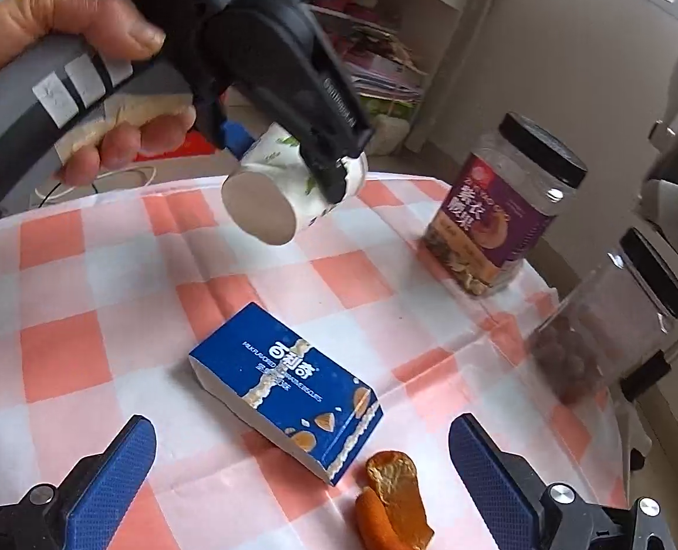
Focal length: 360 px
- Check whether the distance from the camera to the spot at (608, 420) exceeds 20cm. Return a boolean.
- true
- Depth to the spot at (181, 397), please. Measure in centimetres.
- The depth is 18.6cm.
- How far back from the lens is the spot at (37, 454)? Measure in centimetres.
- 12.4cm or so.
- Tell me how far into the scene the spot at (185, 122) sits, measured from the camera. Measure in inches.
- Estimated at 5.2in.
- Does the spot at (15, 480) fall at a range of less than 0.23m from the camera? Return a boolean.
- true
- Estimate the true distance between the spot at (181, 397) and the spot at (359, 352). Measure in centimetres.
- About 12.7cm apart.
